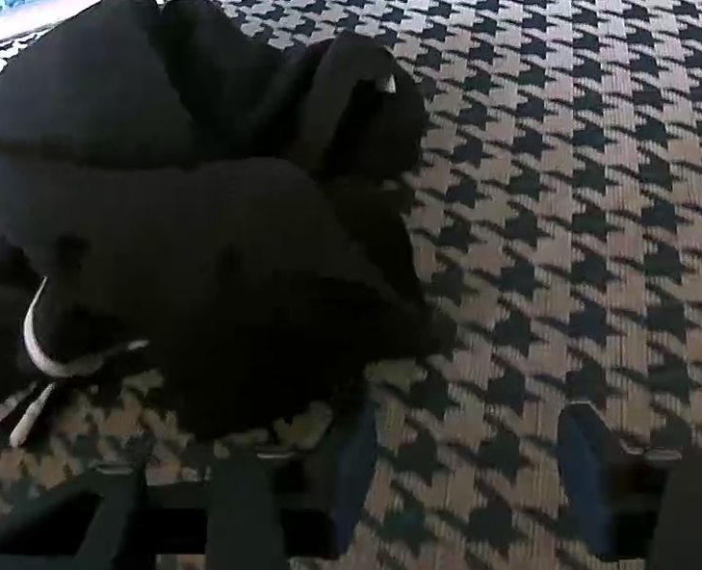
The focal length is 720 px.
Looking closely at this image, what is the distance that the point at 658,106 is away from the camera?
26.5 cm

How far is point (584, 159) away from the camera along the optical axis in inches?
10.19

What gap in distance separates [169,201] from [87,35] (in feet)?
0.40

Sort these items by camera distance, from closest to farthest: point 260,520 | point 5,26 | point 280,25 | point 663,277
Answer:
1. point 260,520
2. point 663,277
3. point 280,25
4. point 5,26

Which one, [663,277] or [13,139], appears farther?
[13,139]

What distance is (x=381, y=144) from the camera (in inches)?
10.09

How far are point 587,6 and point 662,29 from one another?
4.2 centimetres

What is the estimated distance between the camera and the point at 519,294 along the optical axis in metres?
0.23

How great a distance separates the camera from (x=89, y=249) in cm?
20.2

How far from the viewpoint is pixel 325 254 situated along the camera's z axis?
18.4 centimetres

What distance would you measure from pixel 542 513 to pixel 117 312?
0.13 meters

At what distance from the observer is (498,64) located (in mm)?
309

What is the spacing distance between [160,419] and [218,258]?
0.09 metres

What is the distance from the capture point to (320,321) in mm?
194

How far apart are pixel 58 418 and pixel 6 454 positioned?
2.8 cm

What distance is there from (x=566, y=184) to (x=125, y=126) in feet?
0.53

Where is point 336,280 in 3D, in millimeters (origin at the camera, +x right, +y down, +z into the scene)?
(-4, -1, 186)

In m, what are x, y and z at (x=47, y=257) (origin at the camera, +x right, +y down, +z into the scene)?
(-0.098, -0.008, 0.216)

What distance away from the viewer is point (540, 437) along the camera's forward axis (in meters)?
0.20

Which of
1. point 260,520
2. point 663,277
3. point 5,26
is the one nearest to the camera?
point 260,520

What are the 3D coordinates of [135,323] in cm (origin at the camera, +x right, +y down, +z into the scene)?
(-6.2, 1.1, 19.9)

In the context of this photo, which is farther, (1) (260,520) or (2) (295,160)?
(2) (295,160)

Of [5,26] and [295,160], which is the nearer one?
[295,160]
